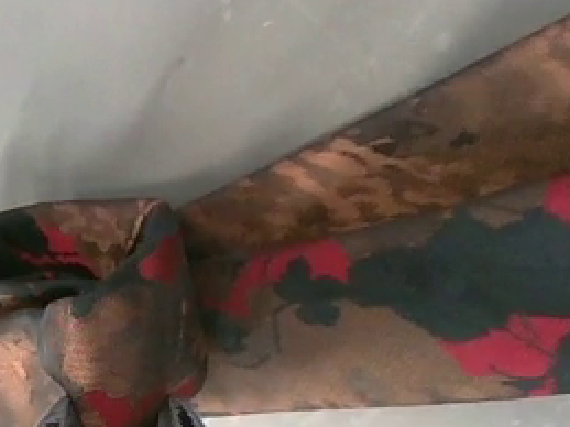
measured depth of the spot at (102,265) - 16.8 cm
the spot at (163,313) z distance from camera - 13.5 cm
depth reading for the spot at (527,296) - 12.5 cm
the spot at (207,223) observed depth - 16.1 cm
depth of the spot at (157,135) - 16.7 cm
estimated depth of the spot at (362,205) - 14.6 cm
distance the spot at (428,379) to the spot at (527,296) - 2.3 cm
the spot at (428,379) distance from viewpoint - 13.9 cm
